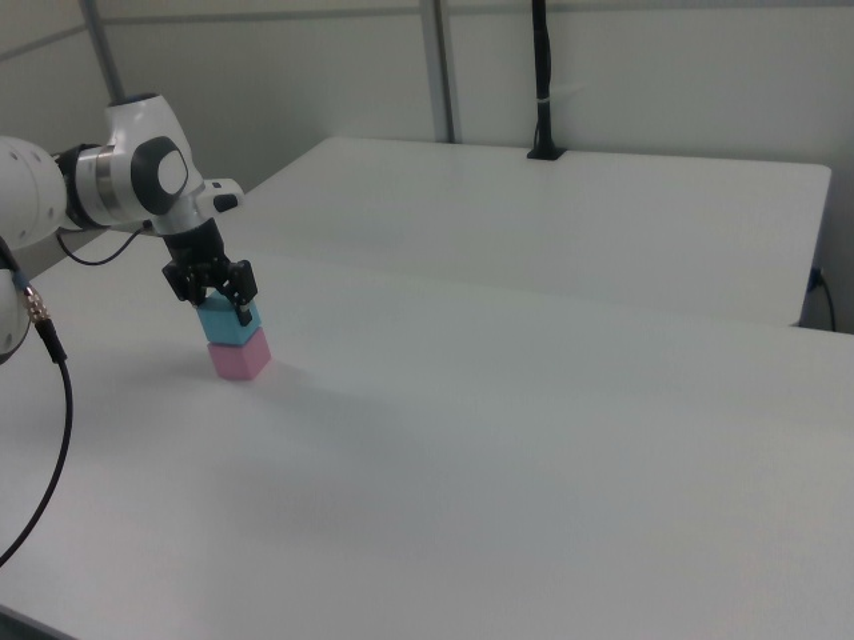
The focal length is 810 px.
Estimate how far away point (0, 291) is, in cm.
62.9
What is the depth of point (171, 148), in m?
1.014
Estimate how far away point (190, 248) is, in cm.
112.2
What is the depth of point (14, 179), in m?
0.723
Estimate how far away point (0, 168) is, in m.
0.713
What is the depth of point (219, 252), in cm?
115.2
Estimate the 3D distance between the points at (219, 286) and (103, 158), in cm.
25.9
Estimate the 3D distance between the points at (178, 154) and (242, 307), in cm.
25.8
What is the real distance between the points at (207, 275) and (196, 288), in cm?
4.6
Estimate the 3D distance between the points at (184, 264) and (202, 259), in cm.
2.6
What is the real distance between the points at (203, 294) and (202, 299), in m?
0.008
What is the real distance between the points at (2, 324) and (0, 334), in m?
0.008
